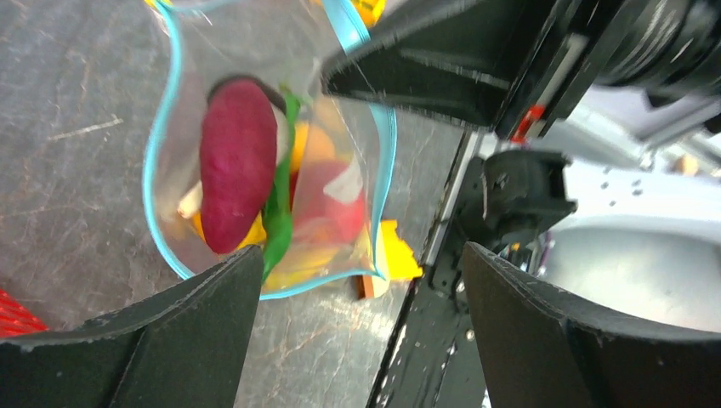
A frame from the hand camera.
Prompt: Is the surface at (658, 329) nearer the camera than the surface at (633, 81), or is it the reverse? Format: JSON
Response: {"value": "surface at (658, 329)"}

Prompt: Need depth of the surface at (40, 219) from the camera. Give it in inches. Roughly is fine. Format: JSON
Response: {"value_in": 14}

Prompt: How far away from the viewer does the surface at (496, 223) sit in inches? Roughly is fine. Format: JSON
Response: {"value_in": 14}

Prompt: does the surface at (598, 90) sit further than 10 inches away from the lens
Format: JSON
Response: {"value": true}

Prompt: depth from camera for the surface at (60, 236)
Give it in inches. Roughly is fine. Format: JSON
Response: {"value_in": 14}

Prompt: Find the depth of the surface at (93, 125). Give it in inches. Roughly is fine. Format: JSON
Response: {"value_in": 15}

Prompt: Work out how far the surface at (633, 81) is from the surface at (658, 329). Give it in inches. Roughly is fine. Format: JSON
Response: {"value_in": 6}

